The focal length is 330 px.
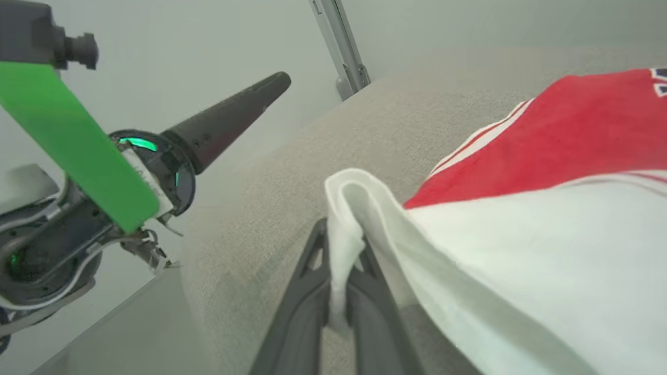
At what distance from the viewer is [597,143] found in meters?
0.163

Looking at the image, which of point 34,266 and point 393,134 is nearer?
point 34,266

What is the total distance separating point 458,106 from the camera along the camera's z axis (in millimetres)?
334

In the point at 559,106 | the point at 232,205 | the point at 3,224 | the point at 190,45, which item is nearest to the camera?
the point at 3,224

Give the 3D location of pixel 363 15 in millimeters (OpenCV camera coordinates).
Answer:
(90, -514, 1002)

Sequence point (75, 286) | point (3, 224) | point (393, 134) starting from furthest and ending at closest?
point (393, 134)
point (75, 286)
point (3, 224)

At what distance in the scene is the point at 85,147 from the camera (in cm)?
12.3

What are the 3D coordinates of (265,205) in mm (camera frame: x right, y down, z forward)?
(-72, 20, 348)

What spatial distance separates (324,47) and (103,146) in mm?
947

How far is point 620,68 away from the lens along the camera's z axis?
11.29 inches

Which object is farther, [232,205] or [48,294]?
[232,205]

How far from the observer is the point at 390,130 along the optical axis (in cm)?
35.5

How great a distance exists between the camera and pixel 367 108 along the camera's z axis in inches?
16.95

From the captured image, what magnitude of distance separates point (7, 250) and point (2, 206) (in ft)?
0.061

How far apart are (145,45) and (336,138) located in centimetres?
61.0

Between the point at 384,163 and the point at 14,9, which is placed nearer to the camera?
the point at 14,9

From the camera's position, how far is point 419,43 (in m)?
0.909

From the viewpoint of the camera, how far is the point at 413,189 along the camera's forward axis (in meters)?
0.262

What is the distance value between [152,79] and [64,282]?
0.745 m

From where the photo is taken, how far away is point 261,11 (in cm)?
85.8

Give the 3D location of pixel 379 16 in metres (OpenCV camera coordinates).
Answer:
(0.131, -0.487, 0.956)

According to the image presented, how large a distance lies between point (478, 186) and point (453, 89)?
8.50 inches

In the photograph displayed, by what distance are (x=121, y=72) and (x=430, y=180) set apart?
753 mm
